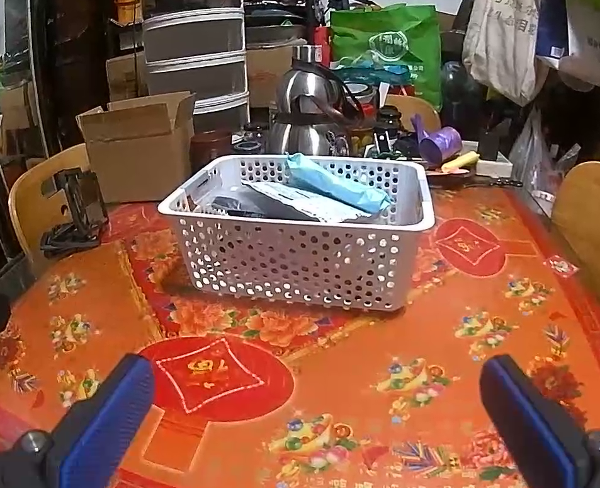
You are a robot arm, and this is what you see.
Estimate how far from the lens point (594, 115) is. around 84.0 centimetres
Could you estimate how far point (178, 133) is from the camera? around 69.4 centimetres
Estimate depth: point (453, 150). around 79.1 centimetres
For this image, determine the depth of point (106, 427). around 8.1 centimetres
Depth ordering question: point (362, 207) in front of point (564, 470) relative to the camera? Return a boolean. false
Need depth of point (277, 46) from the camera. around 111.5 centimetres
If I drew a straight line from point (277, 46) to point (594, 115), how long would it be? around 100.1 centimetres
distance point (178, 133) and point (362, 207) around 41.2 centimetres
